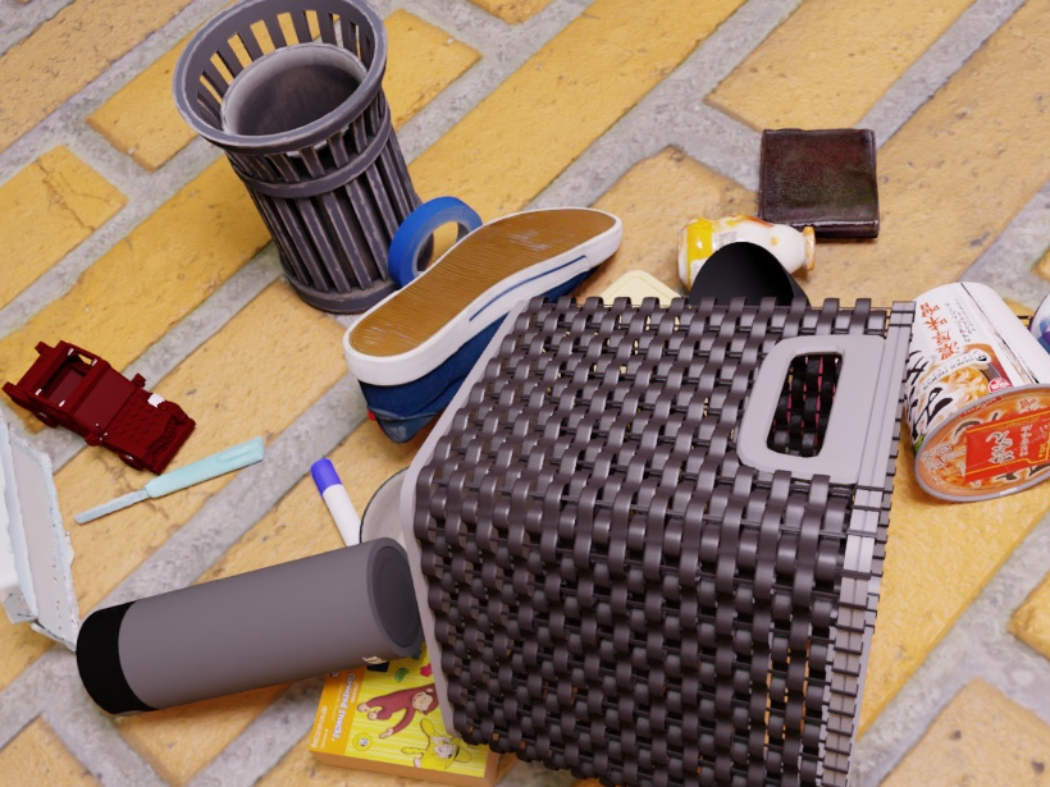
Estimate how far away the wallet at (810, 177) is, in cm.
100.2
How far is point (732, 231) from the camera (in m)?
0.93
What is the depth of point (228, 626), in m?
0.79
